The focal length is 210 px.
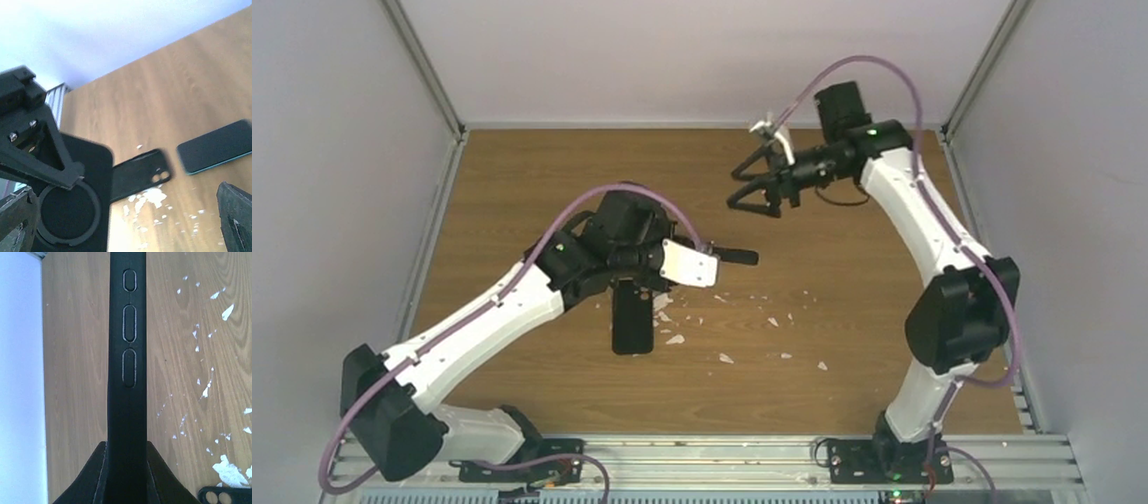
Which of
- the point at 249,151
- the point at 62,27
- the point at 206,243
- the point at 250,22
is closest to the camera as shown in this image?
the point at 206,243

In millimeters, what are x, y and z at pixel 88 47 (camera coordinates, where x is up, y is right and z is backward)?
(270, -127, -706)

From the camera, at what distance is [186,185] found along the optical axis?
0.372 metres

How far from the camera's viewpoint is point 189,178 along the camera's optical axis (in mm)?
377

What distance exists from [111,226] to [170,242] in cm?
11.4

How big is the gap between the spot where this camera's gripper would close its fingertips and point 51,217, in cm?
10.0

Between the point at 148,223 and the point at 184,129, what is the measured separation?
20.4 cm

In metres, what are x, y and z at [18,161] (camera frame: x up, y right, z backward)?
(-0.028, -0.085, -0.163)

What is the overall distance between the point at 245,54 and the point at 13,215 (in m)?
0.582

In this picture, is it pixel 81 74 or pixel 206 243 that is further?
pixel 81 74

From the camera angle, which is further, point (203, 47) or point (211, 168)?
point (203, 47)

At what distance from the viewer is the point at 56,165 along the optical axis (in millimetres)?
189

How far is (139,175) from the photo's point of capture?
16.55 inches

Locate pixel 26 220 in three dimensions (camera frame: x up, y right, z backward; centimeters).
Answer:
(-3.9, -4.2, -8.5)

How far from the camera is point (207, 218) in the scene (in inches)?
12.84

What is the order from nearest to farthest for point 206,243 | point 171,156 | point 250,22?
point 206,243, point 171,156, point 250,22

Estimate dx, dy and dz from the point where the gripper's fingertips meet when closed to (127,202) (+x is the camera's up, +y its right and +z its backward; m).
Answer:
(-0.116, 0.001, -0.305)

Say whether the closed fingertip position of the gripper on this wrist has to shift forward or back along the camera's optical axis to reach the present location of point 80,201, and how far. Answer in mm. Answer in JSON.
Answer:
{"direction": "forward", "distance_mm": 83}

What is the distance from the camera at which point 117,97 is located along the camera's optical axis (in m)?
0.614

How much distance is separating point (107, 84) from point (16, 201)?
62.1 centimetres

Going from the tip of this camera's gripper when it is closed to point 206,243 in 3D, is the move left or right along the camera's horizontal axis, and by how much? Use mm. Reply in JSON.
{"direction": "right", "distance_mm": 121}

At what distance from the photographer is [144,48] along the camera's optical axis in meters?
0.730

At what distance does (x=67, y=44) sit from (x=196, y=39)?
416 mm

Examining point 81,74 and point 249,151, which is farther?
point 81,74

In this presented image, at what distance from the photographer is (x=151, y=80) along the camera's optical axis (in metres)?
0.594

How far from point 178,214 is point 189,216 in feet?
0.058

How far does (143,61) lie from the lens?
67.2 cm
